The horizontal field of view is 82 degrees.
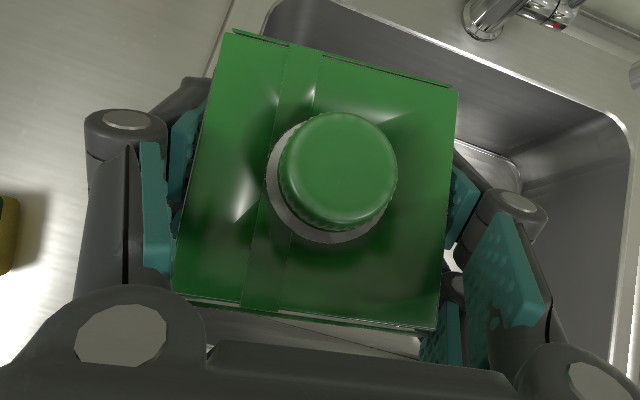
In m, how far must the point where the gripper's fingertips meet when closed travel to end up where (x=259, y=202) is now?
0.042

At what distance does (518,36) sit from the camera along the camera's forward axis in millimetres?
445

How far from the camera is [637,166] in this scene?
17.73 inches

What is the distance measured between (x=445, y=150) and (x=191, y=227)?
0.069 m

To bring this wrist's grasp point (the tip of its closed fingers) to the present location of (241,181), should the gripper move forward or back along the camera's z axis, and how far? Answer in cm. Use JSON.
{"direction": "back", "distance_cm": 3.9}

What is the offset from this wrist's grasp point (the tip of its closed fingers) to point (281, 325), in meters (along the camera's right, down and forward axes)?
(-0.047, 0.170, 0.362)

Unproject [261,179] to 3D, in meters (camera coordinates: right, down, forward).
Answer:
(-0.014, -0.005, 0.091)

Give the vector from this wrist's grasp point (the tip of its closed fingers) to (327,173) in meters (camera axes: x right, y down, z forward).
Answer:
(0.005, -0.002, -0.050)

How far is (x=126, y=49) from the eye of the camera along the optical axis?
354mm

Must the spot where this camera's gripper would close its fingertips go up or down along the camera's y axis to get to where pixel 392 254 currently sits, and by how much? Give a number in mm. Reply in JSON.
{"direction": "down", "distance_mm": 18}

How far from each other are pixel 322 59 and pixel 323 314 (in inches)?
2.57

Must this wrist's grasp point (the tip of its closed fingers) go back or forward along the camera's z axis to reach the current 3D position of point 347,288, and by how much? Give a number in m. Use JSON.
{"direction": "back", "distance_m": 0.039}

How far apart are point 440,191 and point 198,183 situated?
6.2 cm

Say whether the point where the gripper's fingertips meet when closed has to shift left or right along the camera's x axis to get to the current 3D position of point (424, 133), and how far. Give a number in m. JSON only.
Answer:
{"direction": "right", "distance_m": 0.032}

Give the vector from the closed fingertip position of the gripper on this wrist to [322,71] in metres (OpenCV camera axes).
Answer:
(0.004, -0.030, -0.031)

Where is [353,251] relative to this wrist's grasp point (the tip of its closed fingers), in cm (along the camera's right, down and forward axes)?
(1.2, 1.7, -3.7)

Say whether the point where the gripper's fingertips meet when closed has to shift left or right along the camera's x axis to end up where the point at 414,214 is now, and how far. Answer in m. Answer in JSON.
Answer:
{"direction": "right", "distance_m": 0.028}

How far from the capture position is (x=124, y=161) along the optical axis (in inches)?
2.69

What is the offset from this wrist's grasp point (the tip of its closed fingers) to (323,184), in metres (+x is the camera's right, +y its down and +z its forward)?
(0.004, 0.001, -0.051)

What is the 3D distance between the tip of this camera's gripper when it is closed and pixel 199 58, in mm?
296
